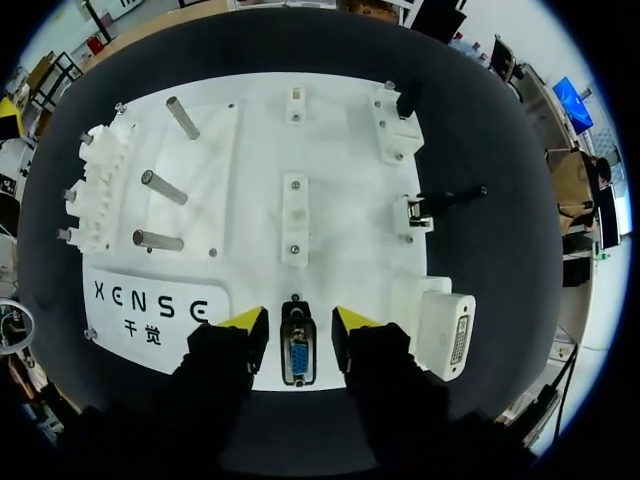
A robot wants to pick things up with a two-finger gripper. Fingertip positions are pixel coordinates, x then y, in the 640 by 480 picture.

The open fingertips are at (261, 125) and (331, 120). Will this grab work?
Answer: No

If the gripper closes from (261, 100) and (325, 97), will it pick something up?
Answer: Yes

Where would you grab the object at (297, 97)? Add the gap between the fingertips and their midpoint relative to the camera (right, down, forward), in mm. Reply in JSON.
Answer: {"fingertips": [[271, 104], [319, 105]], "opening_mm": 37, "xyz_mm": [-10, -101, 143]}

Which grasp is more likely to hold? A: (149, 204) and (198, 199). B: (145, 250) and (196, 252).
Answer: A

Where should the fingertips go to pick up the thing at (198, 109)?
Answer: [[157, 215], [172, 171]]

